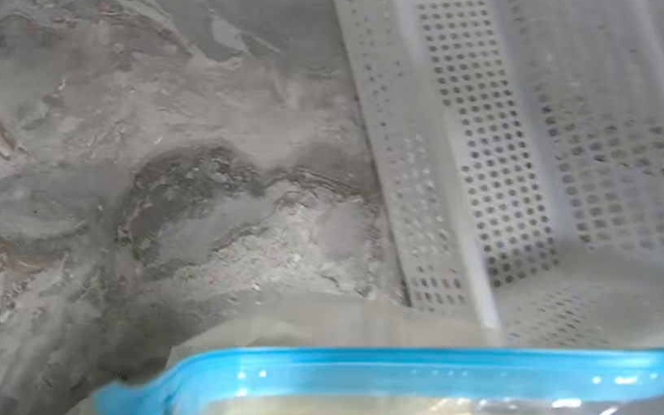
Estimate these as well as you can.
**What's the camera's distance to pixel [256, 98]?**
Its depth is about 41.4 cm.

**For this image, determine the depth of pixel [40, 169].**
Maybe 31.3 cm.

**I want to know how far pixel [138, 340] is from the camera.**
33.6 cm from the camera.

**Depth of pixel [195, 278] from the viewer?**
36.5 cm.

